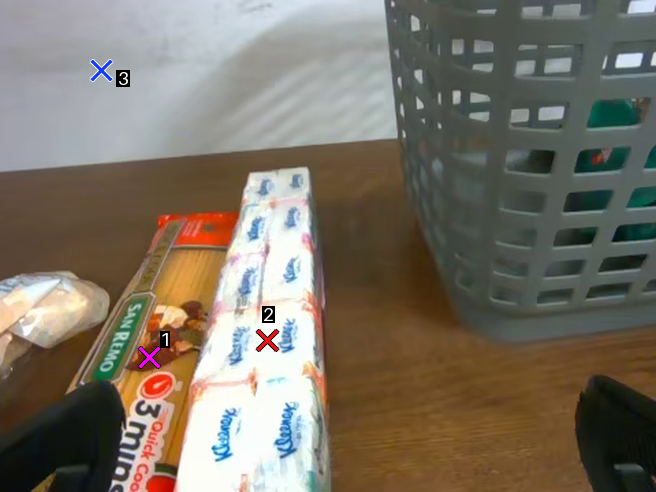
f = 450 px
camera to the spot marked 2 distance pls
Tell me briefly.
I'd say 221 mm.
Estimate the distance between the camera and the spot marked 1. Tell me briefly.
I'd say 273 mm.
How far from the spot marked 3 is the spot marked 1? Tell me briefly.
Just about 408 mm.
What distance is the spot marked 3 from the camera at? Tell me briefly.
It's roughly 535 mm from the lens.
